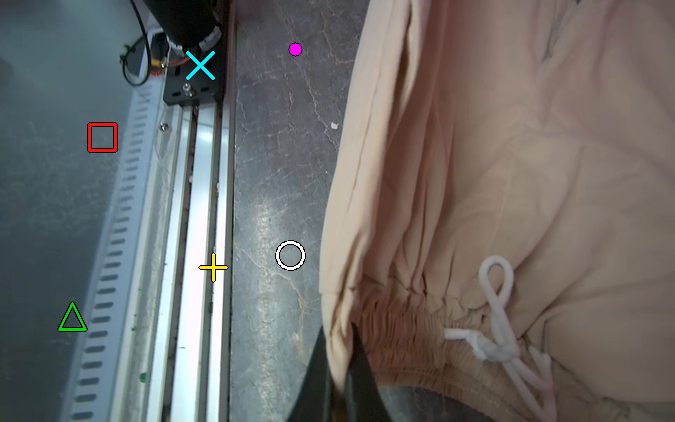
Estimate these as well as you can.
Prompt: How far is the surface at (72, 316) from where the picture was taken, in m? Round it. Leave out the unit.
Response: 0.21

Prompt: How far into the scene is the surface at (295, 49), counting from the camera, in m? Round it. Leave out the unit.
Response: 0.30

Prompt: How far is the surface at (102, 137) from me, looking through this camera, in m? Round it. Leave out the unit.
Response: 0.28

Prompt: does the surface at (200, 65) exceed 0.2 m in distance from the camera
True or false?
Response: True

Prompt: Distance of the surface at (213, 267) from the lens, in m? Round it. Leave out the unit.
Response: 0.22

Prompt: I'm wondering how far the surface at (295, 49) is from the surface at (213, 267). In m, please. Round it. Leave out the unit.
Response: 0.26

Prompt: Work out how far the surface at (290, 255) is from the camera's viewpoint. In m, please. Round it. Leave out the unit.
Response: 0.22

